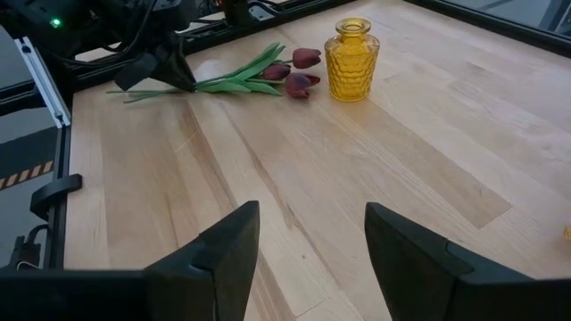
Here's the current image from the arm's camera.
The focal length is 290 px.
Keeping the yellow vase @ [351, 48] where it is, which way must the leaf @ [256, 68] be moved to reach it, right or left?
=> right
Would a 50 mm gap between the fingers be too small for the yellow vase @ [351, 48]?
=> yes
Tell me the move, in the camera's own directions (left/right, up/down, forward/back), that brings the leaf @ [256, 68] to where the dark red tulip @ [306, 59] is.
=> right: 81 mm; up: 9 mm; back: 16 mm
